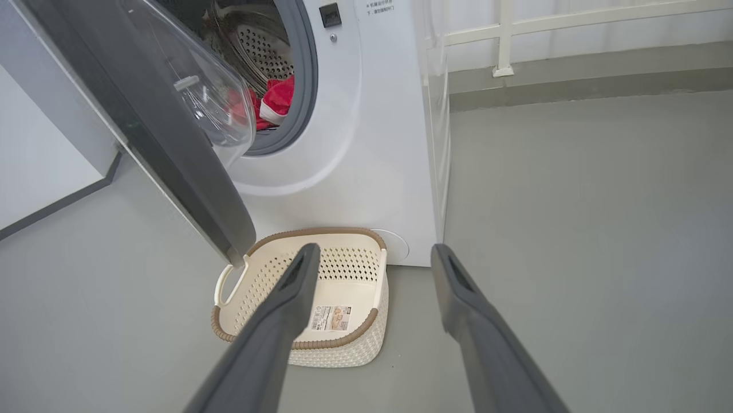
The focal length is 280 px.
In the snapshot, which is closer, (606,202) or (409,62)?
(409,62)

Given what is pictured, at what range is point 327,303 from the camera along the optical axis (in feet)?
1.840

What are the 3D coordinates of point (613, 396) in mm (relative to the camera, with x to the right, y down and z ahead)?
(323, 245, 347)

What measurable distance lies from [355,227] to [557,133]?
673 millimetres

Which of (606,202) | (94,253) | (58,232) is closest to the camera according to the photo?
(606,202)

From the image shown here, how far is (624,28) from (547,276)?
1012 mm

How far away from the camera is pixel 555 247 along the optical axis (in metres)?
0.528

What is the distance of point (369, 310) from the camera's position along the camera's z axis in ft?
1.722

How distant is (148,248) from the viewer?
2.916ft

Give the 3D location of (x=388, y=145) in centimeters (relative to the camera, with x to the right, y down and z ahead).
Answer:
(3.2, -8.3, 38.4)

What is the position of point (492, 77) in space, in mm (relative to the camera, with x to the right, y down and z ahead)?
(465, -472, 1012)

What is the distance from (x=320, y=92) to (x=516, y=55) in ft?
3.319

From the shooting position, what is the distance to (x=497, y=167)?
2.451ft

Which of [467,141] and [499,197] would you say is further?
[467,141]

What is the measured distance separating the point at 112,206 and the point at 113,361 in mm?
931

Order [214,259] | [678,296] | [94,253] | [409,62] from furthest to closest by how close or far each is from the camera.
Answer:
1. [94,253]
2. [214,259]
3. [678,296]
4. [409,62]

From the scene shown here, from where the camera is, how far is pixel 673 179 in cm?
56.8

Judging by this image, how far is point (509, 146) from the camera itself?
31.40 inches

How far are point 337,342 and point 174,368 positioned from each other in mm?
423

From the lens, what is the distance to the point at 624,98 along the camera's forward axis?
0.829 metres

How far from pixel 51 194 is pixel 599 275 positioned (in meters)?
2.265

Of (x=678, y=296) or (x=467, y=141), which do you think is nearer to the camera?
(x=678, y=296)

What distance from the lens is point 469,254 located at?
0.565 m
